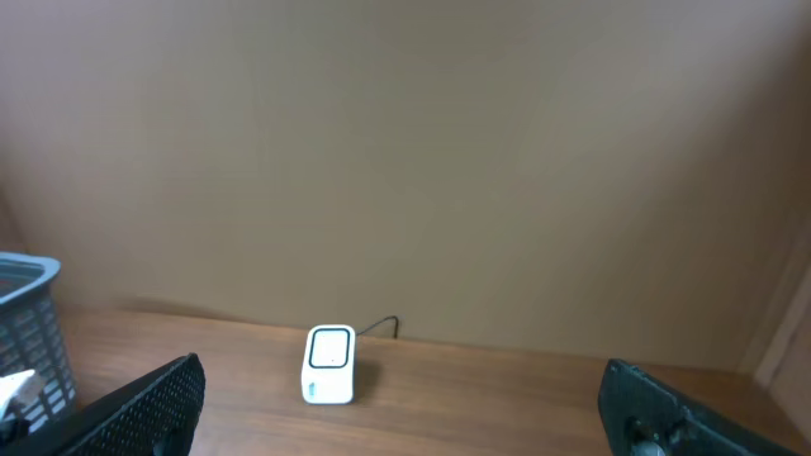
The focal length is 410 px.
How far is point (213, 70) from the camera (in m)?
0.704
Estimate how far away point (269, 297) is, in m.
0.908
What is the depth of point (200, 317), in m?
0.972
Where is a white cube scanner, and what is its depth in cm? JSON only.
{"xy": [327, 366], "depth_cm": 72.6}
